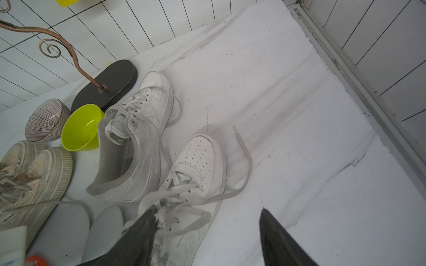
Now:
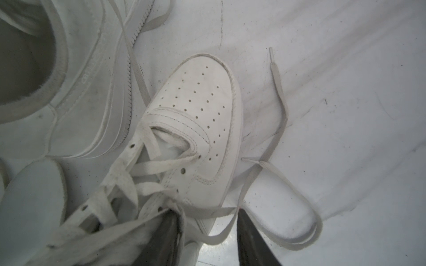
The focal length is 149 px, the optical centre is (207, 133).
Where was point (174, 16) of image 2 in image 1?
[182, 117]
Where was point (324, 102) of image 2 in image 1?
[268, 157]
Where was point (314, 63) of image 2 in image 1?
[260, 135]
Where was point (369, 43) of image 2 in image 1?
[288, 120]
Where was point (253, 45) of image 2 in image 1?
[225, 128]
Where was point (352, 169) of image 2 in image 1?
[290, 196]
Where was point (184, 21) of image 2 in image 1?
[187, 119]
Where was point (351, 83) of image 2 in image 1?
[282, 144]
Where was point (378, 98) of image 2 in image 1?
[299, 151]
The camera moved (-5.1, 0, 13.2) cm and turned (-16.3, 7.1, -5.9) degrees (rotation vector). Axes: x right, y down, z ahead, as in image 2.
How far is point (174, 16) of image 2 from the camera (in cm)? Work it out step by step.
Same point in image 1: (182, 117)
Lens distortion: small, but non-square pixels can throw off triangulation
Depth by eye ≈ 19.4 cm
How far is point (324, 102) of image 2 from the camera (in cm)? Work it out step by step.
Same point in image 1: (268, 157)
Lens distortion: small
Corrected for the turn = (268, 157) rotated by (16.3, -7.1, 5.9) degrees = (246, 119)
Disparity in x = 246 − 324 = -78 px
Pixels from centre = 246 − 207 = 39 px
Depth = (focal length × move right − pixels from centre × move ahead) ÷ disparity = (149 × (-5.1) − 39 × 13.2) ÷ (-78) = (-759.9 − 514.8) ÷ (-78) = -1274.7 ÷ (-78) = 16.3 cm
